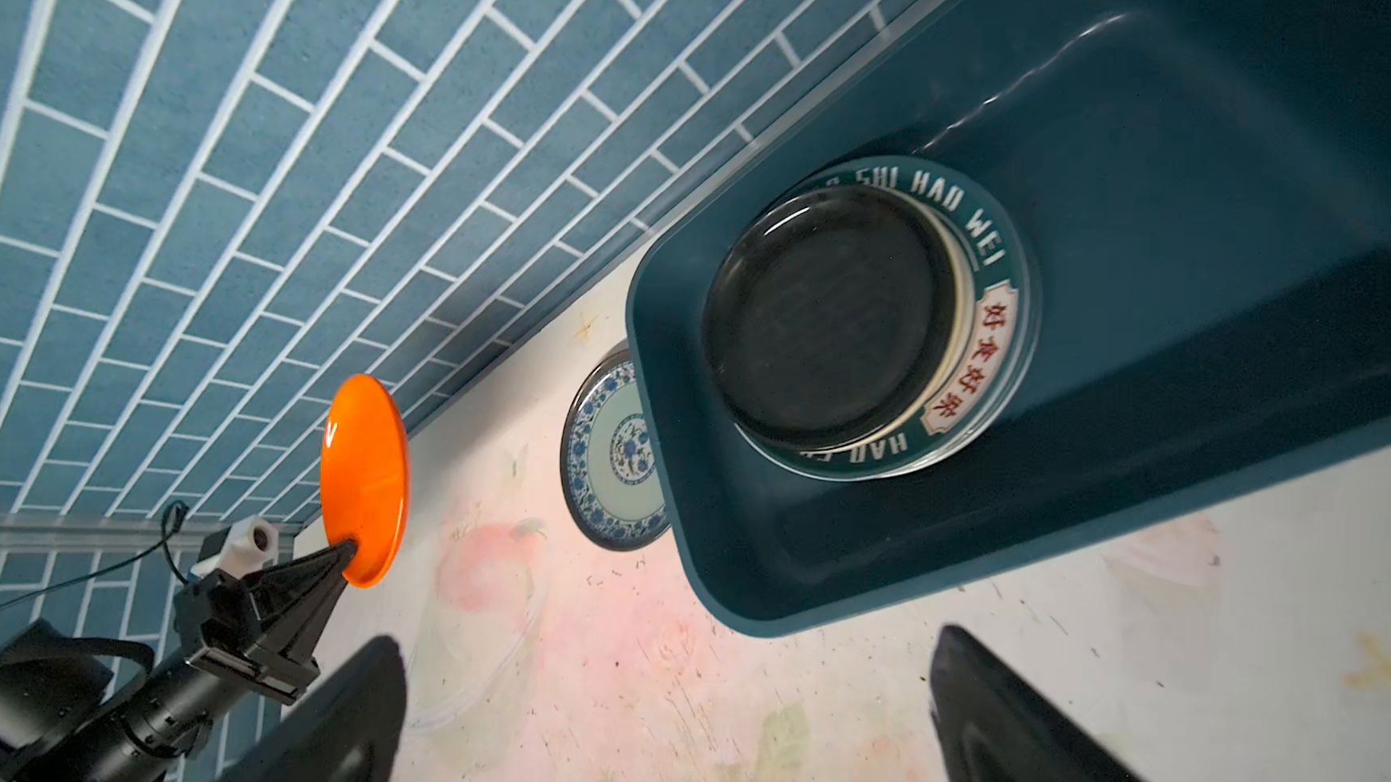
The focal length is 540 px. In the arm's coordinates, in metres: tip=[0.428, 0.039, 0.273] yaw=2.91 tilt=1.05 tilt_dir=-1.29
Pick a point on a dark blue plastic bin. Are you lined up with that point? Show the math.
Dark blue plastic bin: pixel (1167, 74)
Spot straight below the gripper: (974, 611)
Offset right in the image: about 0.141 m
Offset up in the image: about 0.241 m
Image right, in the arm's axes = (cos(yaw), sin(yaw)) = (cos(2.91), sin(2.91)) = (-0.973, 0.230)
Image up, in the arm's axes = (-sin(yaw), cos(yaw)) = (-0.230, -0.973)
Move = offset right * image right + offset up * image up = 0.141 * (-0.973, 0.230) + 0.241 * (-0.230, -0.973) = (-0.193, -0.202) m
Goal = tip + move = (0.428, 0.039) + (-0.193, -0.202) = (0.235, -0.163) m
Distance to move = sqrt((-0.193)^2 + (-0.202)^2) = 0.279 m
Lined up (within 0.02 m)? 0.279 >= 0.02, so no
